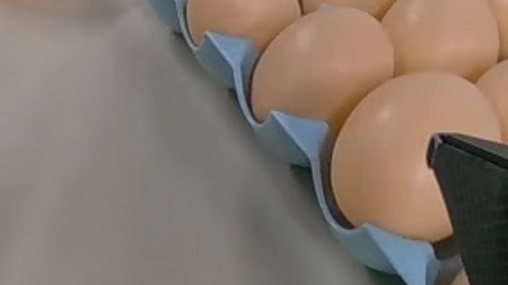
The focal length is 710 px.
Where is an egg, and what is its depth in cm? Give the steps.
Pixel: (385, 185)
Opposite edges: (374, 223), (451, 75)
Apparent size = sqrt((451 - 374)**2 + (223 - 75)**2) = 167 px
Actual size ~ 4.9 cm
Distance from the camera = focal length * actual size / apparent size = 710 * 4.9 / 167 = 20.8 cm
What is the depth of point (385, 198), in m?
0.190
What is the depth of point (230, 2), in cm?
25.9
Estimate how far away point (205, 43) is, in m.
0.258
